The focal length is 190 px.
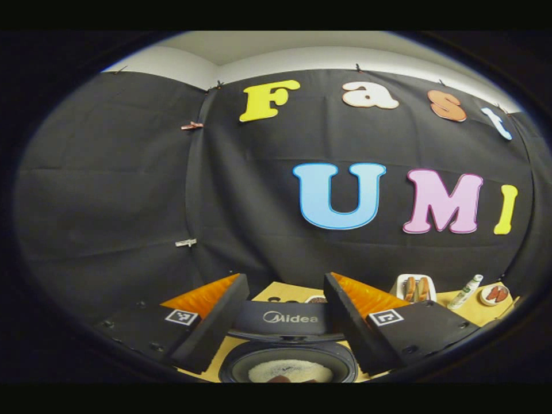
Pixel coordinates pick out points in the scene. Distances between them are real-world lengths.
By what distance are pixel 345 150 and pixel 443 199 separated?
44.6 cm

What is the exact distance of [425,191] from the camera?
1.653 ft

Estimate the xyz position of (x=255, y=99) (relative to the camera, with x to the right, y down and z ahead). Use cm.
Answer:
(-9.9, -52.6, 66.2)

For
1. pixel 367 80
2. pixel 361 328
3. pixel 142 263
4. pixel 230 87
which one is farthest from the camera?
pixel 230 87

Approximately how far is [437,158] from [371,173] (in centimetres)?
30.2

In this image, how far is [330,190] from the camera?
0.625 metres

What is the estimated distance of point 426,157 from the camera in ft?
1.586

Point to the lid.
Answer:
(287, 319)

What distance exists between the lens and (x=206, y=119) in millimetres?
754

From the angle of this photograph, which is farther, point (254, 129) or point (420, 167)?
point (254, 129)

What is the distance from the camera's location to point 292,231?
69.4 centimetres

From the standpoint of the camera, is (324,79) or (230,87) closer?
(324,79)

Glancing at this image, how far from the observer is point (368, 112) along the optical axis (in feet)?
1.735

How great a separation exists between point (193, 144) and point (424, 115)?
1.037 metres

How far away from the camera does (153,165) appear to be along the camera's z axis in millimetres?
641

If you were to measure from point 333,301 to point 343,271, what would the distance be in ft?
2.038

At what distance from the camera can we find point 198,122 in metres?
0.779

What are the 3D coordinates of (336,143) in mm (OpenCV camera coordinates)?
(212, -259, 589)
